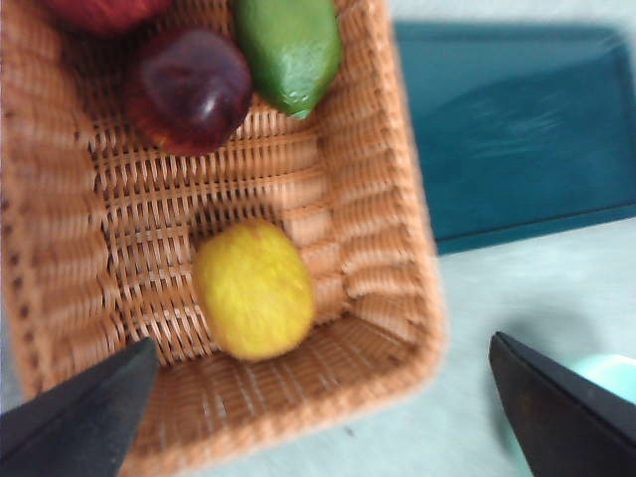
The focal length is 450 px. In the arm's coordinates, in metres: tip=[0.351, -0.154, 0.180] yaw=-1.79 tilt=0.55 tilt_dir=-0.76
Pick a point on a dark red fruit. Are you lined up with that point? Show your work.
Dark red fruit: at (189, 81)
Spot straight below the gripper: (264, 321)
Gap right in the image ≈ -0.038 m
Gap up in the image ≈ 0.109 m
Image right, in the arm's axes = (cos(yaw), sin(yaw)) = (cos(-1.79), sin(-1.79)) = (-0.217, -0.976)
Image up, in the arm's axes = (-sin(yaw), cos(yaw)) = (0.976, -0.217)
Move = gap right * image right + gap up * image up = -0.038 * (-0.217, -0.976) + 0.109 * (0.976, -0.217) = (0.115, 0.013) m
Target = tip + move = (0.351, -0.154) + (0.115, 0.013) = (0.466, -0.141) m
Length of the move = sqrt(0.115^2 + 0.013^2) = 0.116 m
Lined up (within 0.02 m)? 0.116 >= 0.02, so no
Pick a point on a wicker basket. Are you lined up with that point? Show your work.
Wicker basket: at (106, 214)
Spot straight below the gripper: (264, 321)
Gap right in the image ≈ -0.078 m
Gap up in the image ≈ 0.056 m
Image right, in the arm's axes = (cos(yaw), sin(yaw)) = (cos(-1.79), sin(-1.79)) = (-0.217, -0.976)
Image up, in the arm's axes = (-sin(yaw), cos(yaw)) = (0.976, -0.217)
Move = gap right * image right + gap up * image up = -0.078 * (-0.217, -0.976) + 0.056 * (0.976, -0.217) = (0.072, 0.064) m
Target = tip + move = (0.351, -0.154) + (0.072, 0.064) = (0.423, -0.090) m
Length of the move = sqrt(0.072^2 + 0.064^2) = 0.096 m
Lined up (within 0.02 m)? 0.096 >= 0.02, so no
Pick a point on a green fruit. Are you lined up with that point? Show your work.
Green fruit: at (288, 39)
Spot straight below the gripper: (264, 321)
Gap right in the image ≈ 0.009 m
Gap up in the image ≈ 0.141 m
Image right, in the arm's axes = (cos(yaw), sin(yaw)) = (cos(-1.79), sin(-1.79)) = (-0.217, -0.976)
Image up, in the arm's axes = (-sin(yaw), cos(yaw)) = (0.976, -0.217)
Move = gap right * image right + gap up * image up = 0.009 * (-0.217, -0.976) + 0.141 * (0.976, -0.217) = (0.136, -0.039) m
Target = tip + move = (0.351, -0.154) + (0.136, -0.039) = (0.487, -0.193) m
Length of the move = sqrt(0.136^2 + (-0.039)^2) = 0.141 m
Lined up (within 0.02 m)? 0.141 >= 0.02, so no
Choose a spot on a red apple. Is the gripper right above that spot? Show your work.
Red apple: at (100, 17)
Spot straight below the gripper: (264, 321)
Gap right in the image ≈ -0.078 m
Gap up in the image ≈ 0.142 m
Image right, in the arm's axes = (cos(yaw), sin(yaw)) = (cos(-1.79), sin(-1.79)) = (-0.217, -0.976)
Image up, in the arm's axes = (-sin(yaw), cos(yaw)) = (0.976, -0.217)
Move = gap right * image right + gap up * image up = -0.078 * (-0.217, -0.976) + 0.142 * (0.976, -0.217) = (0.156, 0.045) m
Target = tip + move = (0.351, -0.154) + (0.156, 0.045) = (0.507, -0.109) m
Length of the move = sqrt(0.156^2 + 0.045^2) = 0.162 m
Lined up (within 0.02 m)? 0.162 >= 0.02, so no
